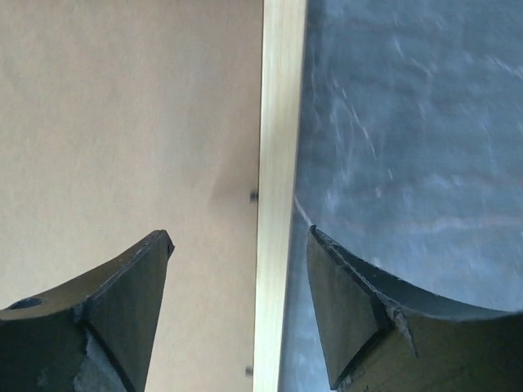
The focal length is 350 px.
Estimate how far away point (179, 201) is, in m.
0.18
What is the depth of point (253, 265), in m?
0.19
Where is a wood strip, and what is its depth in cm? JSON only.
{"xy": [286, 124], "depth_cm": 15.1}
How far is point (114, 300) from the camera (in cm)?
8.5
